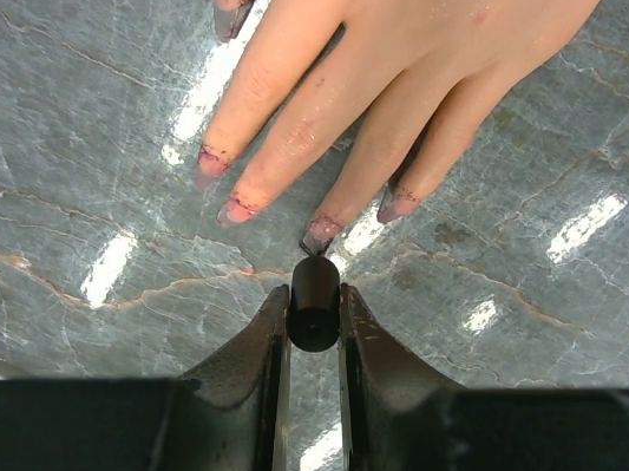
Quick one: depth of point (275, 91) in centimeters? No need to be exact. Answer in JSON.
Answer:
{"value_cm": 13}
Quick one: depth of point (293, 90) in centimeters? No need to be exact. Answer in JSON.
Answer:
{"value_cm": 13}
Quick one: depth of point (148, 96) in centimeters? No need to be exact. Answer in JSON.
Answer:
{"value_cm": 16}
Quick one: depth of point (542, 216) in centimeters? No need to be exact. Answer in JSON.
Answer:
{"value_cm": 17}
